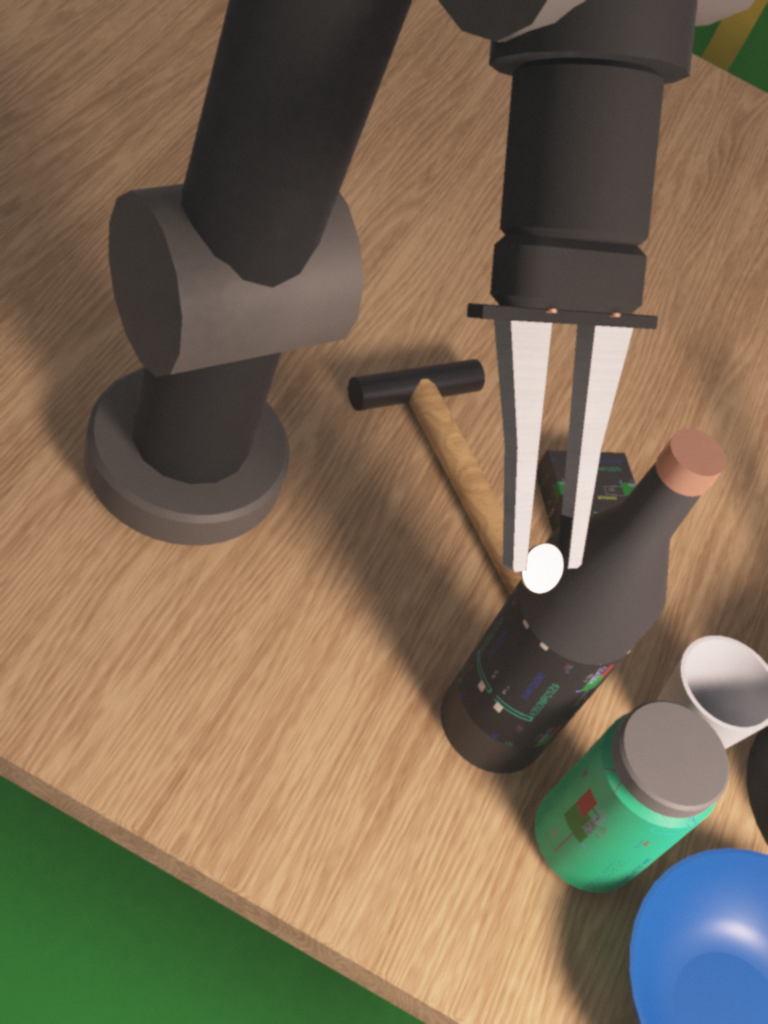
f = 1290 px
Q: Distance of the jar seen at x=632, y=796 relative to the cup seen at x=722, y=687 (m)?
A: 0.195
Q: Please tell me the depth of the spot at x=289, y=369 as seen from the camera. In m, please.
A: 1.013
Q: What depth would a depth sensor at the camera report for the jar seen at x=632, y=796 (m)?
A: 0.736
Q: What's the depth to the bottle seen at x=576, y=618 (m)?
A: 0.711
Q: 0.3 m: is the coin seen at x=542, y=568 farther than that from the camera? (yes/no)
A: Yes.
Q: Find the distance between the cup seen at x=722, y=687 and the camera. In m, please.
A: 0.901
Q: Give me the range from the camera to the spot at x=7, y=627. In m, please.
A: 0.819
